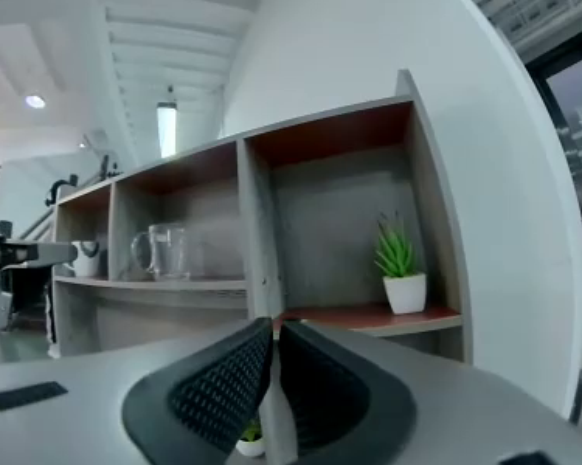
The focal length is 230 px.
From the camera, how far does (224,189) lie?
47.6 cm

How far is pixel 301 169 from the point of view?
16.71 inches

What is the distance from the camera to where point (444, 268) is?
0.276 m

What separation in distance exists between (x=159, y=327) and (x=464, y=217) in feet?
2.183

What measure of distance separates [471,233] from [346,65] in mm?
529

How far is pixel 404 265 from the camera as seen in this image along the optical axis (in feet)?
0.967

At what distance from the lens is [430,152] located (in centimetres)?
25.5

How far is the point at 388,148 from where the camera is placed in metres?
0.379

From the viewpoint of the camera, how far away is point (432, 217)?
0.297 metres

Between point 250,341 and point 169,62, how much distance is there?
251.6cm

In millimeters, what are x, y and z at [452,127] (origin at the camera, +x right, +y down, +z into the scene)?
(282, -172, 337)

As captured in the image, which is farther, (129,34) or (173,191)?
(129,34)

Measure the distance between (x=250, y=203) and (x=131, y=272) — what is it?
0.326m

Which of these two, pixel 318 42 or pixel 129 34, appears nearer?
pixel 318 42

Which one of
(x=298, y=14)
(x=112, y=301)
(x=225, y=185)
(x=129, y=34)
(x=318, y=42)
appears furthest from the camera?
(x=129, y=34)

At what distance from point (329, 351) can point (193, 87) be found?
2.752 meters

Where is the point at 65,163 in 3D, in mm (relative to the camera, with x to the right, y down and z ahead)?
(-4295, -1192, 3252)

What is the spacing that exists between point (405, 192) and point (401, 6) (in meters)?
0.435

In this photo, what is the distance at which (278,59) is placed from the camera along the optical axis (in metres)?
0.932

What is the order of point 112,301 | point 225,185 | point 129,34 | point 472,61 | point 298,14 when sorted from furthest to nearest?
1. point 129,34
2. point 298,14
3. point 112,301
4. point 225,185
5. point 472,61

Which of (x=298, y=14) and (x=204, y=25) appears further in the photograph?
(x=204, y=25)

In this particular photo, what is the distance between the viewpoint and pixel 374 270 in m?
0.384

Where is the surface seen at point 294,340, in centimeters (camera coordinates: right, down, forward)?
(0.2, 4.7, 10.0)
